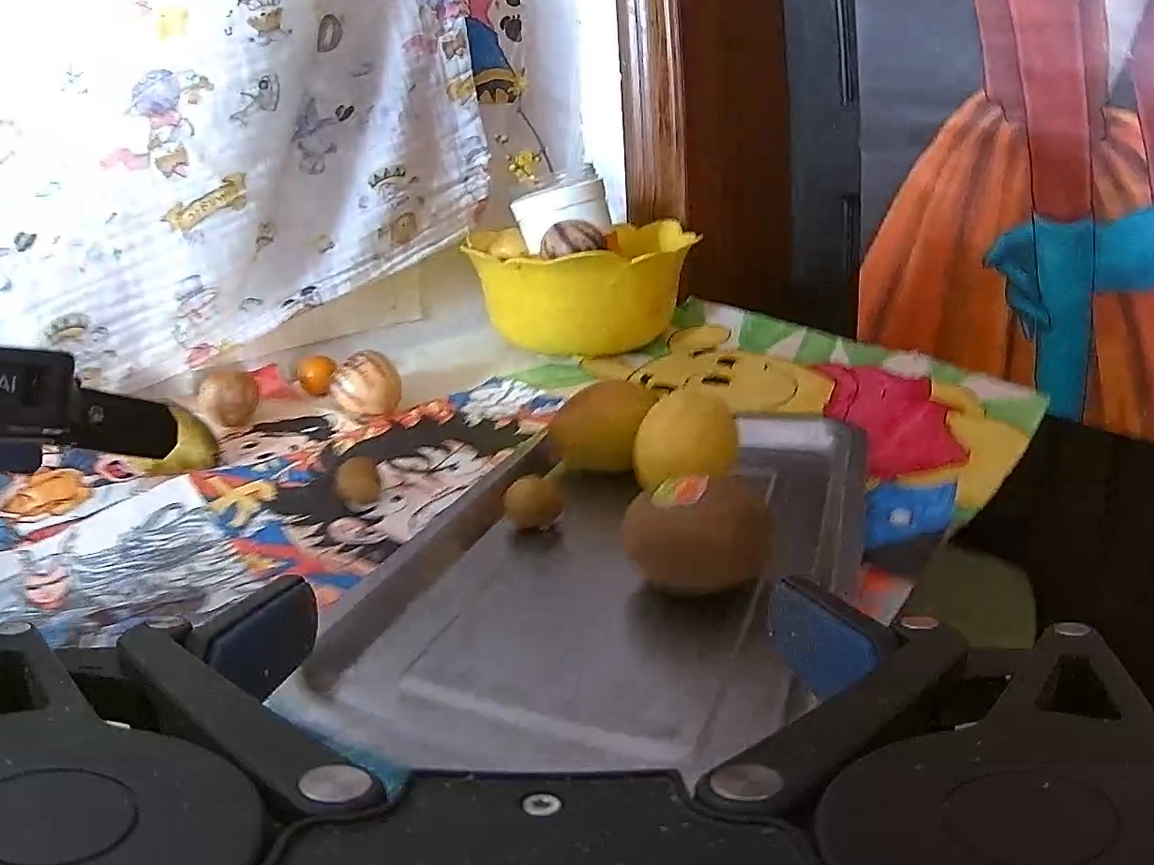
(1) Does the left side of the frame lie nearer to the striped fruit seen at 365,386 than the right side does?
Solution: yes
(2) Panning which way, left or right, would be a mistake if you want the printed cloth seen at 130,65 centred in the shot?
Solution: right
